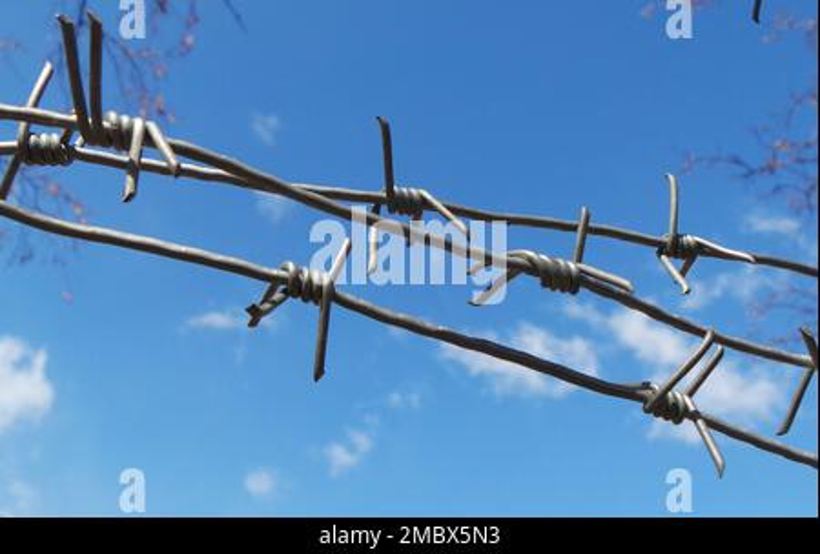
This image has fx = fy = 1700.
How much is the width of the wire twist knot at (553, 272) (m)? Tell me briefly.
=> Maybe 0.008 meters.
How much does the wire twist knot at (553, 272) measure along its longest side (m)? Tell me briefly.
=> I'd say 0.021 meters.
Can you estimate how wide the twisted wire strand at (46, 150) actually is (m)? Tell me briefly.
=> About 0.008 meters.
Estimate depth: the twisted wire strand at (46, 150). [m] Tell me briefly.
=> I'd say 0.454 meters.
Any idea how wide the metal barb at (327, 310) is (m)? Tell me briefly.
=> 0.002 meters wide.
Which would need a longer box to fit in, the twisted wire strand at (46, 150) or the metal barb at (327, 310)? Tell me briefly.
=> I'd go with the metal barb.
